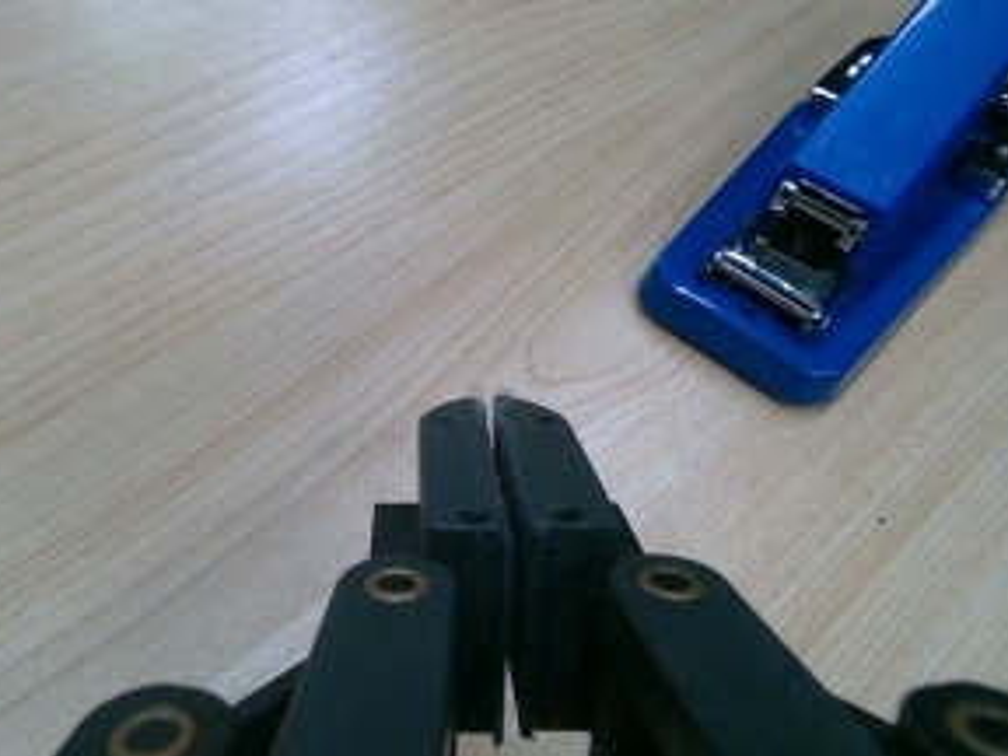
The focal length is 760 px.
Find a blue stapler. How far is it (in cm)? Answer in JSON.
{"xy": [799, 264], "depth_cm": 16.3}
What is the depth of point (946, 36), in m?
0.158
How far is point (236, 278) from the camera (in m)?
0.180
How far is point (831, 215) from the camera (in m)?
0.154
